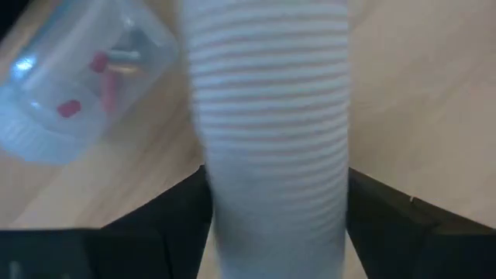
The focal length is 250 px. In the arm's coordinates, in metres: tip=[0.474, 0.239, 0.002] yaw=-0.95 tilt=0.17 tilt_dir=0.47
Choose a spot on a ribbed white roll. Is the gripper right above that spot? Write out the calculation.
Ribbed white roll: at (267, 132)
Where the gripper would land: (271, 182)
Gap right in the image ≈ -0.005 m
Gap up in the image ≈ 0.027 m
Image right, in the arm's axes = (cos(yaw), sin(yaw)) = (cos(-0.95), sin(-0.95)) = (0.582, -0.813)
Image up, in the arm's axes = (-sin(yaw), cos(yaw)) = (0.813, 0.582)
Move = gap right × image right + gap up × image up = -0.005 × (0.582, -0.813) + 0.027 × (0.813, 0.582) = (0.019, 0.020) m
Goal = tip + move = (0.474, 0.239) + (0.019, 0.020) = (0.493, 0.259) m
Length of the move = √(0.019² + 0.020²) = 0.028 m
Lined up (within 0.02 m)? 0.028 ≥ 0.02, so no
